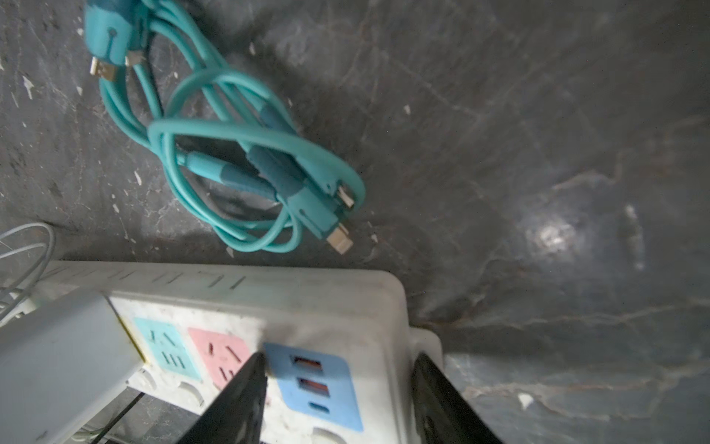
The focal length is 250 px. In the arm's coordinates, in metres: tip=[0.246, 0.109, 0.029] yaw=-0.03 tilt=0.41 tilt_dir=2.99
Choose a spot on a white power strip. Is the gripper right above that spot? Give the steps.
White power strip: pixel (331, 330)
Where the gripper would land: (337, 363)
Offset right in the picture ≈ 0.003 m
Offset up in the picture ≈ 0.028 m
Picture right, in the arm's axes = (cos(yaw), sin(yaw)) = (cos(-0.03), sin(-0.03)) = (1.000, -0.030)
Picture up, in the arm's axes = (-sin(yaw), cos(yaw)) = (0.030, 1.000)
Move = offset right * picture right + offset up * picture up = 0.003 * (1.000, -0.030) + 0.028 * (0.030, 1.000) = (0.004, 0.028) m
Target = tip + move = (0.246, 0.109) + (0.004, 0.028) = (0.250, 0.137) m
Distance to move = sqrt(0.004^2 + 0.028^2) = 0.028 m
Lined up (within 0.02 m)? 0.028 >= 0.02, so no
